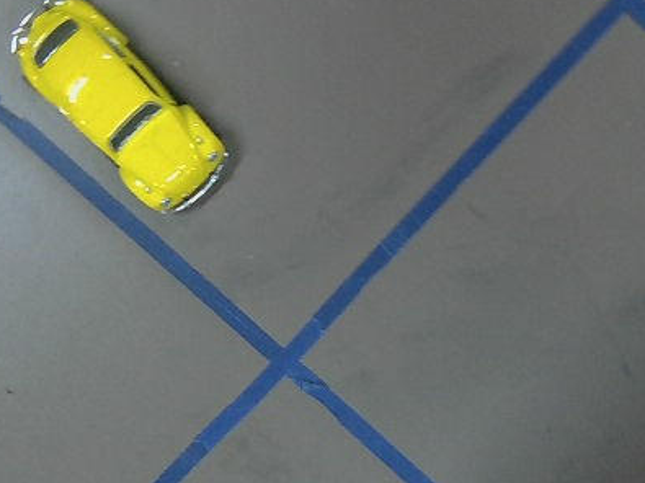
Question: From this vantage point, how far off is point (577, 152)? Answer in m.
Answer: Point (577, 152) sits about 0.383 metres away.

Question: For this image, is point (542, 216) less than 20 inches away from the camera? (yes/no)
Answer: Yes.

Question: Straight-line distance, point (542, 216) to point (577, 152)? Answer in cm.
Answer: Around 3.4 centimetres.

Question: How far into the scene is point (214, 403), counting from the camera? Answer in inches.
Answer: The depth is 15.4 inches.

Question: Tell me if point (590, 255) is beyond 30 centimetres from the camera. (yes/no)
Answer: Yes.

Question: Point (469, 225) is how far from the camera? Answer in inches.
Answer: 15.1 inches, roughly.

